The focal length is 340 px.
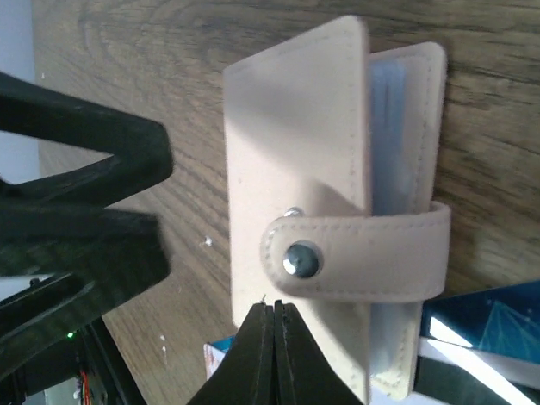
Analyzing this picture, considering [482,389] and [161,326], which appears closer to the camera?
[482,389]

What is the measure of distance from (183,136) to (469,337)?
0.525 feet

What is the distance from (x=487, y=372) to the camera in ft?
0.289

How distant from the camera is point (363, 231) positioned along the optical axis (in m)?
0.080

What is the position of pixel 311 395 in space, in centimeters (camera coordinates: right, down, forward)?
(0.6, 2.9, 5.1)

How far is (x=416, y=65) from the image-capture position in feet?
0.292

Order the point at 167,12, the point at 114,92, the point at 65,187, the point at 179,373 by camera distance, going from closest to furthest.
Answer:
the point at 65,187, the point at 167,12, the point at 179,373, the point at 114,92

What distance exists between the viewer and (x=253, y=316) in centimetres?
8.0

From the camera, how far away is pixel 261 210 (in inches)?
4.56

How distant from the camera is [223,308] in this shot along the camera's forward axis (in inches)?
7.09

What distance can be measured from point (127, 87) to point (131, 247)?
212 mm

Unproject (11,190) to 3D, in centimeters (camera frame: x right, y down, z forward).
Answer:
(-8.1, -0.4, 10.3)

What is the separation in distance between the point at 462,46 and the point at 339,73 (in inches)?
1.28

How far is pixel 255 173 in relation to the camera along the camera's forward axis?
117 mm

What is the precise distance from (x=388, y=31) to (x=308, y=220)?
61 mm

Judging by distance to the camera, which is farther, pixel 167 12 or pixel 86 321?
pixel 167 12

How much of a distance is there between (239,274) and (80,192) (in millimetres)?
66

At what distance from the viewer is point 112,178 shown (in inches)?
3.62

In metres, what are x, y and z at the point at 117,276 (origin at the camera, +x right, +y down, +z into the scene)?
(-0.029, 0.014, 0.064)

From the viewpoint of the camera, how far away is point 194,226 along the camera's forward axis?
19.2 centimetres

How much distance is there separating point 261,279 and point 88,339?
36.6 centimetres

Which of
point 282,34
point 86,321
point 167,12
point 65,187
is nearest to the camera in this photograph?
point 86,321

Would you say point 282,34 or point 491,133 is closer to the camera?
point 491,133
